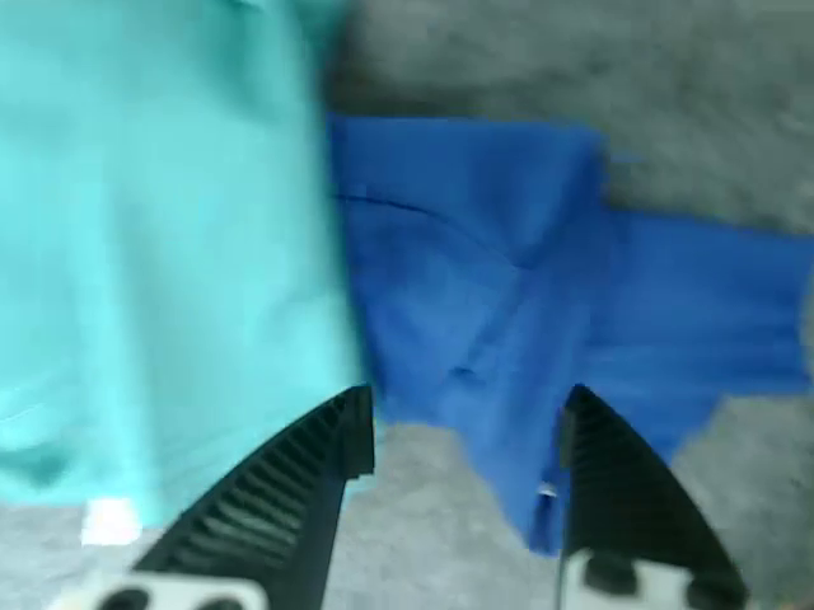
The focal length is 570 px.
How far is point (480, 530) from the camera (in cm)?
20.6
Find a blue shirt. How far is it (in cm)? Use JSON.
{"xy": [510, 292], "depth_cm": 14.7}
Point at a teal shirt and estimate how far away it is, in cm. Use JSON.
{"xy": [151, 256], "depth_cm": 13.0}
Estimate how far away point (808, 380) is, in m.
0.156
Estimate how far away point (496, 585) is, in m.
0.214
